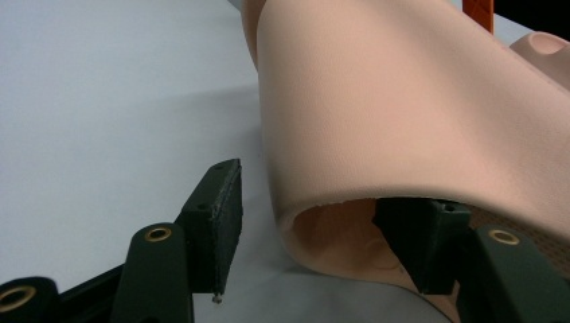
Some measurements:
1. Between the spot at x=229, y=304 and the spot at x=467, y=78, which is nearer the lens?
the spot at x=467, y=78
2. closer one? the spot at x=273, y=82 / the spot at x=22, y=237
the spot at x=273, y=82
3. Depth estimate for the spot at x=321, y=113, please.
approximately 0.071 m
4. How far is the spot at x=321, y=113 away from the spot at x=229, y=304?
approximately 0.088 m
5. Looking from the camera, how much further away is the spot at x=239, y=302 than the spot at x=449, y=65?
approximately 0.043 m
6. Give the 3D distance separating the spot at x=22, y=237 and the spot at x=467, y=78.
approximately 0.170 m
